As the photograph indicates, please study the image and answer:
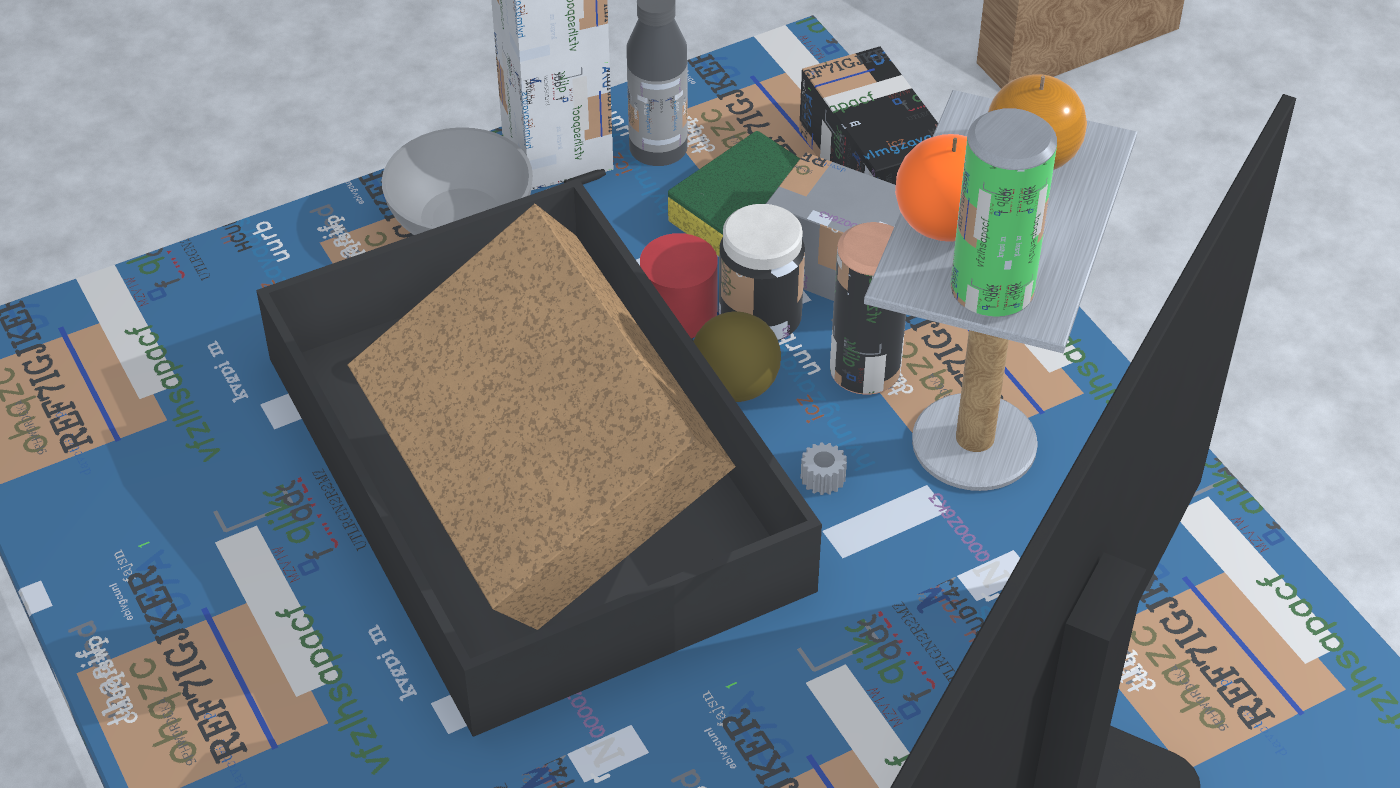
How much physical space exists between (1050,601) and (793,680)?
1.329 feet

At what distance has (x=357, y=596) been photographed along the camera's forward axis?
1.631 metres

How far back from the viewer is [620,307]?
1608 mm

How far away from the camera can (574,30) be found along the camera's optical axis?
1.798 metres

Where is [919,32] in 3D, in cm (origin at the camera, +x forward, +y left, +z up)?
(335.0, -31.1, 51.3)

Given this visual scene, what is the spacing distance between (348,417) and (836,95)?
46.9 centimetres

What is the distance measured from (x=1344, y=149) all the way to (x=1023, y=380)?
1586 mm

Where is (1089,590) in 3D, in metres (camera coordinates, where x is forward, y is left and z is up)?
(1.285, -0.212, -0.107)

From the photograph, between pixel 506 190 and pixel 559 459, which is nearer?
pixel 559 459

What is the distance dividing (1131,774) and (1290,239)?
168.4 cm

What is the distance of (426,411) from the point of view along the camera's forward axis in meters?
1.595

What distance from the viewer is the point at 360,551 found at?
165.7 cm

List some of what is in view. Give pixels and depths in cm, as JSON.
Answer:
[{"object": "bowl", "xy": [453, 177], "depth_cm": 189.7}, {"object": "can", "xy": [1002, 211], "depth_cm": 141.0}]

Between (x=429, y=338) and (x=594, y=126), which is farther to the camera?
(x=594, y=126)

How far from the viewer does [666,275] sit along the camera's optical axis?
176.1cm

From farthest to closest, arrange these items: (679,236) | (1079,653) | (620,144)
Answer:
(620,144) > (679,236) > (1079,653)

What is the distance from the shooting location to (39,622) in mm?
1616

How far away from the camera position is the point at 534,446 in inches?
60.97
